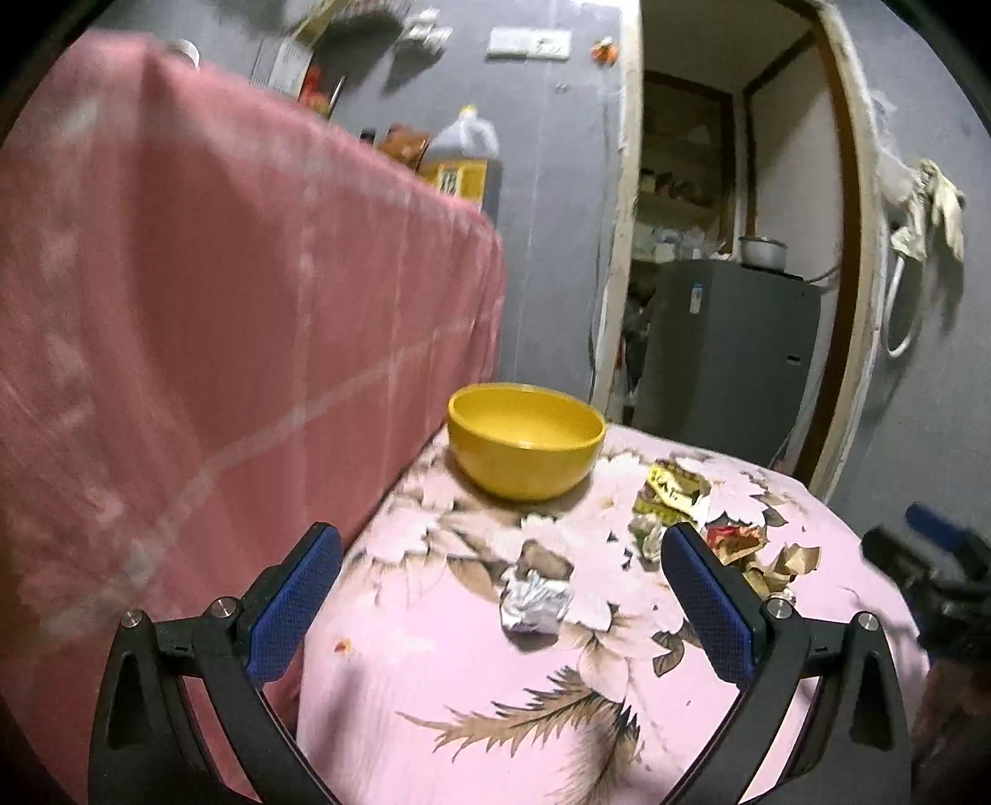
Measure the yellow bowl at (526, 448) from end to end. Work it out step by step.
True size ≈ 11.8 cm
Edges: (448, 432), (597, 456)
Size in pixels = √((597 − 448)² + (456 − 432)²) = 151 px
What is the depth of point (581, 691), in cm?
14.2
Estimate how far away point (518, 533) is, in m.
0.264
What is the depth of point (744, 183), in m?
1.385
